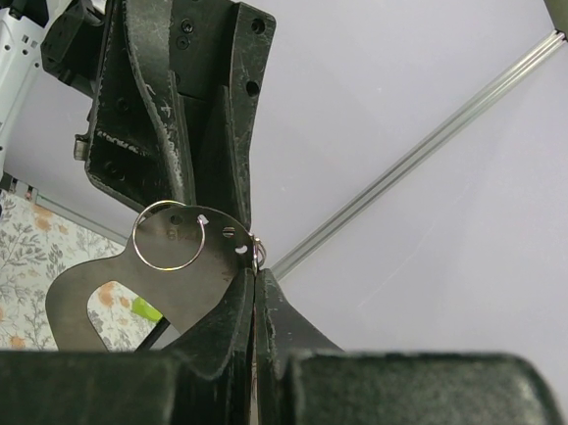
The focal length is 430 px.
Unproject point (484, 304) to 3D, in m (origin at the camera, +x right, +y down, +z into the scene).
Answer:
(0.367, 0.170, 0.799)

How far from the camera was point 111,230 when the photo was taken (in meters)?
0.88

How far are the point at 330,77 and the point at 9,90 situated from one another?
1.924 feet

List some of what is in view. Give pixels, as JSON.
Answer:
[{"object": "keyring", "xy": [133, 236]}]

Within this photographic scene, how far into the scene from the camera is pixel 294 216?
1074mm

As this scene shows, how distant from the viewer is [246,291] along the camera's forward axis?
0.381 feet

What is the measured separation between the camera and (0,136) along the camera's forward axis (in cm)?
46.6

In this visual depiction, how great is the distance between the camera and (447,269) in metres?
0.87

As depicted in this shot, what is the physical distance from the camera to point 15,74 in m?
0.47

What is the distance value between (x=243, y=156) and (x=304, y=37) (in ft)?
2.29

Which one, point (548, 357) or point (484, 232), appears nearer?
point (548, 357)

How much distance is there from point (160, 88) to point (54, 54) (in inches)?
7.44

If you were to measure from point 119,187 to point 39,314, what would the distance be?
0.50m

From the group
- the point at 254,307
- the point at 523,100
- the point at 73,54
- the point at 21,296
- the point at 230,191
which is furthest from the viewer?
the point at 523,100

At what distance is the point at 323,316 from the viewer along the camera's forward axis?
1020 mm

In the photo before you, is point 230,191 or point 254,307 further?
point 230,191

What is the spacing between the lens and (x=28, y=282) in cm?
60.3

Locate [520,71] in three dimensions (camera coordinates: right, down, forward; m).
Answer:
(0.517, -0.309, 0.968)
